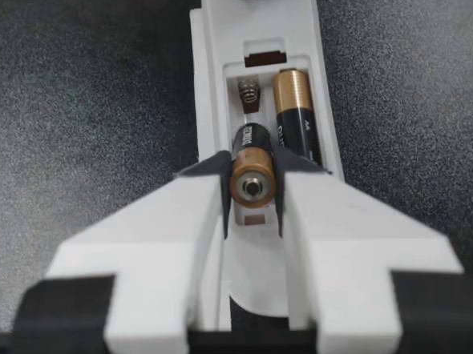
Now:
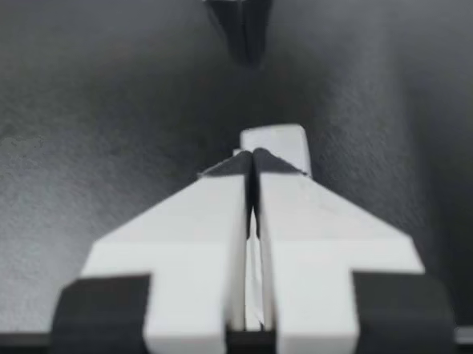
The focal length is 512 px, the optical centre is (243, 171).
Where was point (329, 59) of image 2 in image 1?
out of view
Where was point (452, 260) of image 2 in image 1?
out of view
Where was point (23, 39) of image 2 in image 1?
out of view
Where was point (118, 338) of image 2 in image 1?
on the gripper
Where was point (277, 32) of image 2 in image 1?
out of view
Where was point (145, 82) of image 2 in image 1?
out of view
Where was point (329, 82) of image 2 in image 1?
out of view
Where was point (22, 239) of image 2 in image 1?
out of view
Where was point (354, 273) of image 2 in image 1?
on the gripper
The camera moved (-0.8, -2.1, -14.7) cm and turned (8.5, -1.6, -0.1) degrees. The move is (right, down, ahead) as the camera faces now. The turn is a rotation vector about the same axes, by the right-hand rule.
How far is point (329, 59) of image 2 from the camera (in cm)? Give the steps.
In image 1: out of view, so can't triangulate
Estimated depth ≈ 41.7 cm
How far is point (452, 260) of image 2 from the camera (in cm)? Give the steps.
In image 1: out of view, so can't triangulate
Estimated depth ≈ 33.0 cm
